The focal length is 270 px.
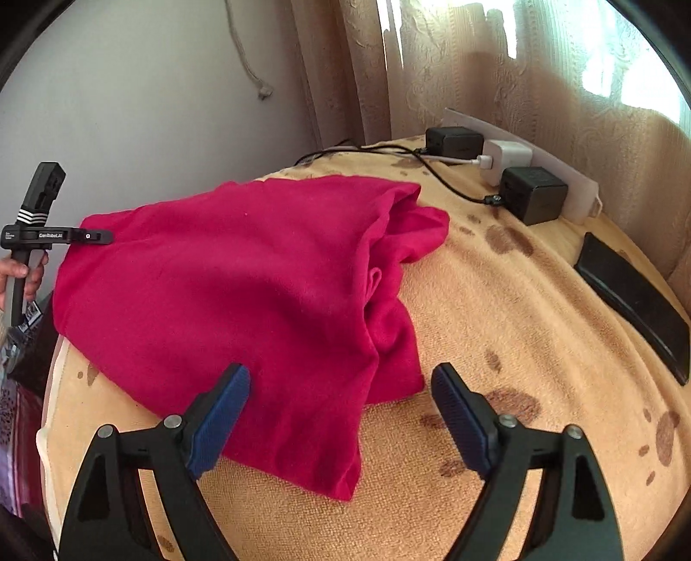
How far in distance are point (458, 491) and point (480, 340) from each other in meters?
0.08

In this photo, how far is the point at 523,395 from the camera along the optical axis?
0.10 metres

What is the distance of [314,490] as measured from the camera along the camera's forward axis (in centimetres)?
9.1

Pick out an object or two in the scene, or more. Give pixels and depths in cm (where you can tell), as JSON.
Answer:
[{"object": "crimson fleece garment", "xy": [242, 275], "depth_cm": 15.1}, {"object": "white power strip", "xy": [581, 196]}, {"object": "curtain", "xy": [475, 65]}, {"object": "tan paw-print blanket", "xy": [518, 345], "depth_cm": 12.2}, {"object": "flat black case", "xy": [631, 297]}]

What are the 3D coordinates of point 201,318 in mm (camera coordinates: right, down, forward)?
(-86, 15, 148)

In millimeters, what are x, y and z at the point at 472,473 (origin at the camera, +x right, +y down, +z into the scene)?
(58, 79, 87)

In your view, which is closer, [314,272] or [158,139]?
[314,272]

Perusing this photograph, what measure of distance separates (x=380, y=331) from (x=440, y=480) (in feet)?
0.25

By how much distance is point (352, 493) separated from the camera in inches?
3.57

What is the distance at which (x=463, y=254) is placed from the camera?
0.17 metres

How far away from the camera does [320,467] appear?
0.09 meters

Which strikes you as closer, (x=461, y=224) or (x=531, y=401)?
(x=531, y=401)

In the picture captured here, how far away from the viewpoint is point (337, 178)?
0.704 ft

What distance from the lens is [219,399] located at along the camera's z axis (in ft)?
0.27

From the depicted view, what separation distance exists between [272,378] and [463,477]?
3.94 inches

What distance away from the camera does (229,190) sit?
0.23m

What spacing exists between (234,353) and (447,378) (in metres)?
0.10
